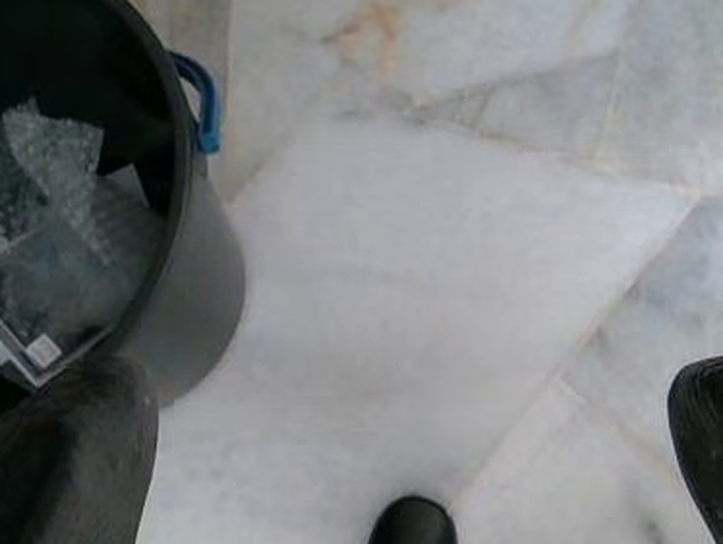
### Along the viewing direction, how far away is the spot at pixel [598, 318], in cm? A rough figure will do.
66 centimetres

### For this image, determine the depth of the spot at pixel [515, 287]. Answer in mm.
662 millimetres

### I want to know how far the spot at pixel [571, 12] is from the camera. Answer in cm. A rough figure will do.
70 centimetres

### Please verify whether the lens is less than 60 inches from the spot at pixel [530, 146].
yes

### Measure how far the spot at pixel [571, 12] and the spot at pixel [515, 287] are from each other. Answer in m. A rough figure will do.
0.24 metres

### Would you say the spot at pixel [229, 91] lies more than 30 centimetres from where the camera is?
yes

